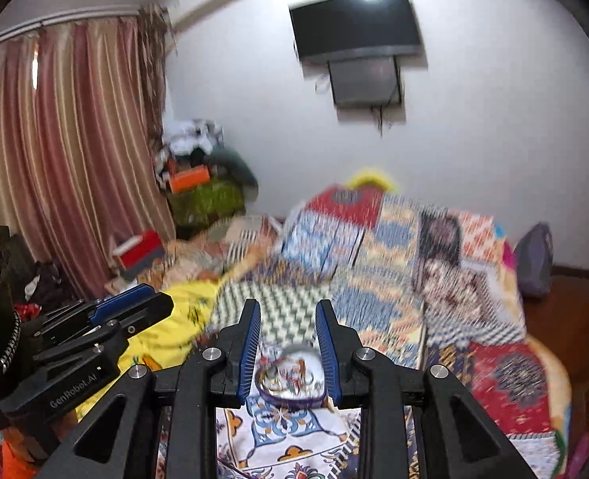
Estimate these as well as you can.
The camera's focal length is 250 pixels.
Q1. Looking at this photo, what's the depth of the spot at pixel column 72, row 241? In feet, please. Use a full sentence.
A1. The camera sees the spot at pixel column 72, row 241 at a depth of 4 feet.

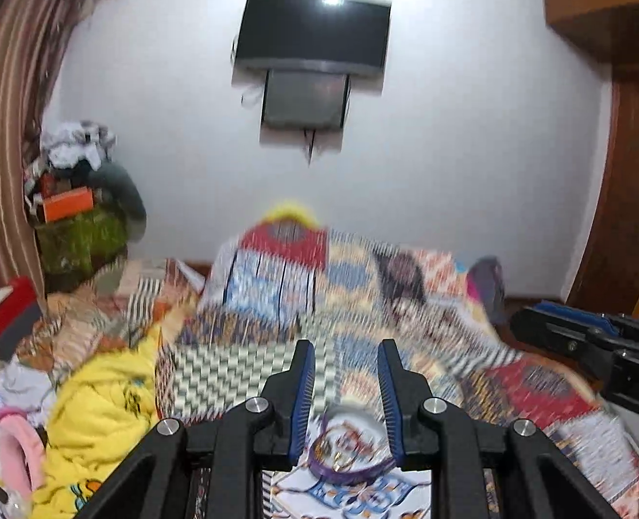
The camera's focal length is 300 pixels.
Q2. Looking at this photo, what's the depth of the spot at pixel column 141, row 175? In feet, please. Use a full sentence.
A2. The camera sees the spot at pixel column 141, row 175 at a depth of 5 feet.

